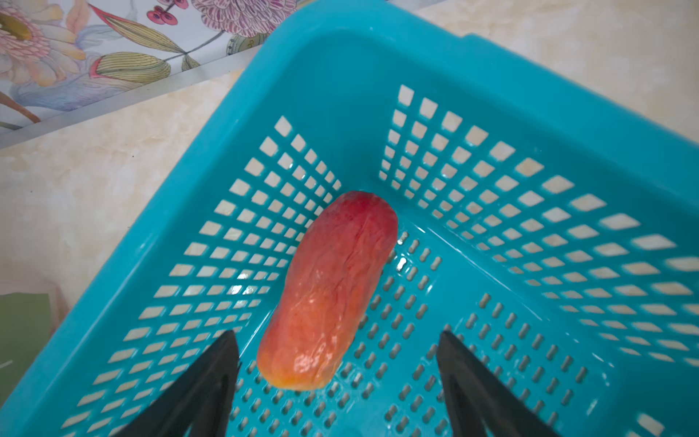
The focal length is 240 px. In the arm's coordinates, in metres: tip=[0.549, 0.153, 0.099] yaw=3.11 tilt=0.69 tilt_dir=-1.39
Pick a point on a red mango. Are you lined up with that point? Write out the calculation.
Red mango: pixel (329, 291)
Where the gripper would land if it went straight down: (354, 326)
Error right in the picture ≈ -0.013 m
Error up in the picture ≈ 0.018 m
Picture right, in the arm's axes = (cos(yaw), sin(yaw)) = (cos(3.11), sin(3.11)) = (-1.000, 0.032)
Picture up, in the arm's axes = (-sin(yaw), cos(yaw)) = (-0.032, -1.000)
Move = error right * picture right + error up * picture up = -0.013 * (-1.000, 0.032) + 0.018 * (-0.032, -1.000) = (0.012, -0.018) m
Goal = tip + move = (0.549, 0.153) + (0.012, -0.018) = (0.561, 0.135) m
Length of the move = sqrt(0.012^2 + (-0.018)^2) = 0.022 m
Lined up (within 0.02 m)? 0.022 >= 0.02, so no
